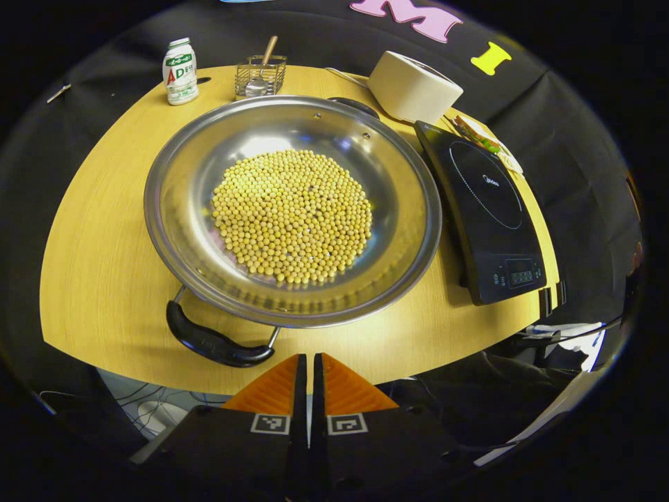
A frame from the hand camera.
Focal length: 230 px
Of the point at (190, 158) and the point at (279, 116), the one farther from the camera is the point at (279, 116).
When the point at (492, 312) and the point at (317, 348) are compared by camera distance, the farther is the point at (492, 312).
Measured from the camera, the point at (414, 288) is 25.4 cm away.
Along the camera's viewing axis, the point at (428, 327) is 24.0 cm out.
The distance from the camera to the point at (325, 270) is 21.4 cm.
